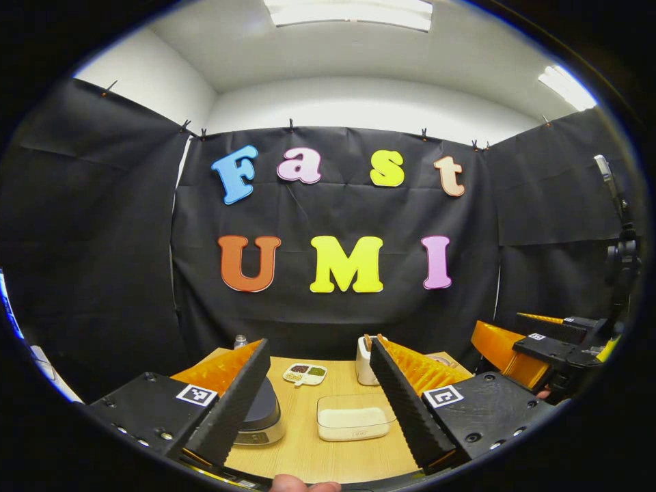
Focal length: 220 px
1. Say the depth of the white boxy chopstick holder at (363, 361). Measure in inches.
Around 23.9 inches.
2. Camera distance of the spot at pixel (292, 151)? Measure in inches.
Roughly 40.2 inches.
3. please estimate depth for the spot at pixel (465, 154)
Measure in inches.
Approximately 36.6 inches.
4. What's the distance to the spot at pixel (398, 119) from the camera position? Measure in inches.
41.3 inches or so.
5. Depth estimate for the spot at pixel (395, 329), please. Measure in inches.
Roughly 36.6 inches.
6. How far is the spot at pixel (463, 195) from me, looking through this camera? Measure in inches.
It's roughly 36.0 inches from the lens.
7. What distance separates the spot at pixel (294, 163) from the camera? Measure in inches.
39.9 inches from the camera.
